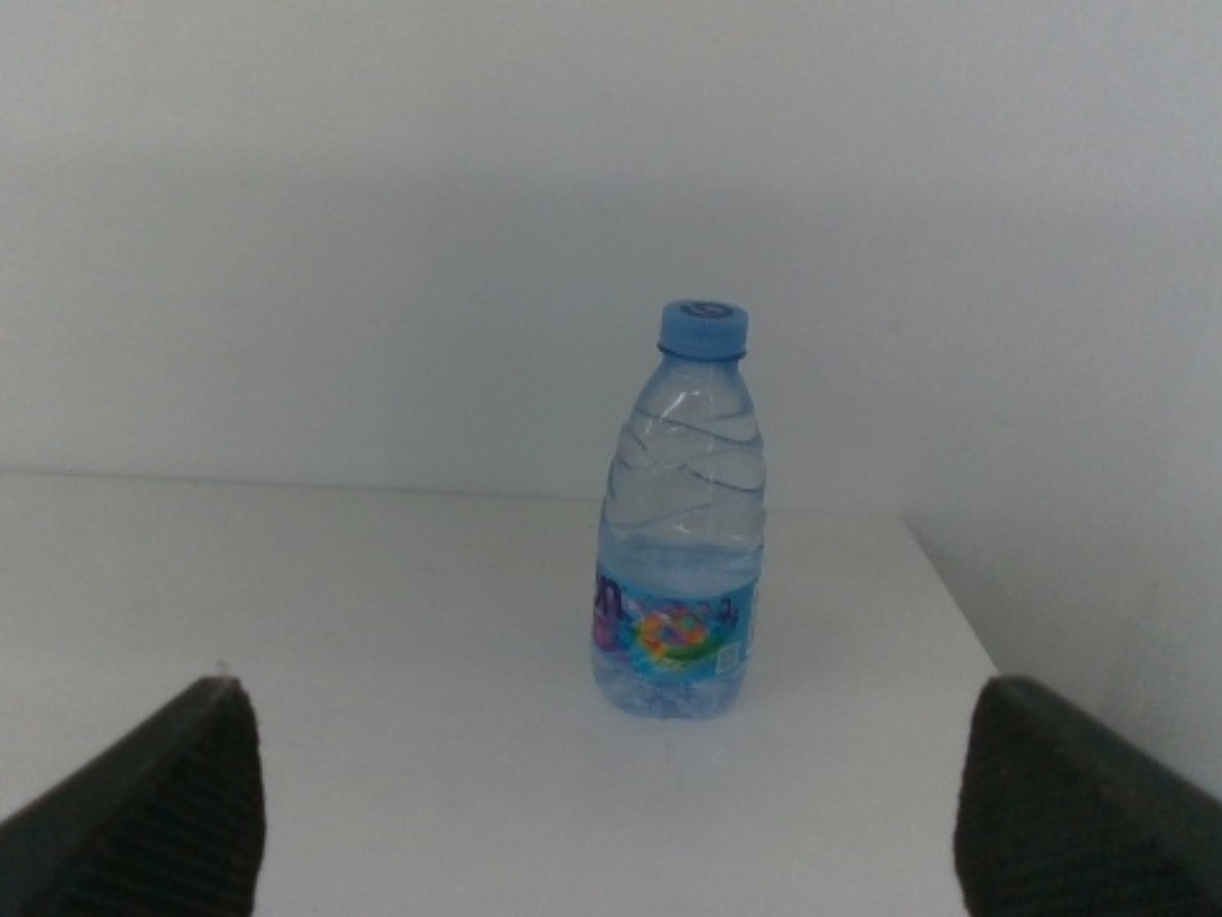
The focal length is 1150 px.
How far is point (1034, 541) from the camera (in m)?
0.679
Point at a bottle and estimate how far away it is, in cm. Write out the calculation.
Pixel: (681, 531)
Endpoints: (667, 717), (699, 300)
Apparent size = √((699 - 667)² + (717 - 300)²) = 418 px
Actual size ≈ 16.6 cm
Distance from the camera = focal length × actual size / apparent size = 1150 × 16.6 / 418 = 45.7 cm
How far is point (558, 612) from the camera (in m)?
0.557
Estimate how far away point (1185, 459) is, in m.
0.641
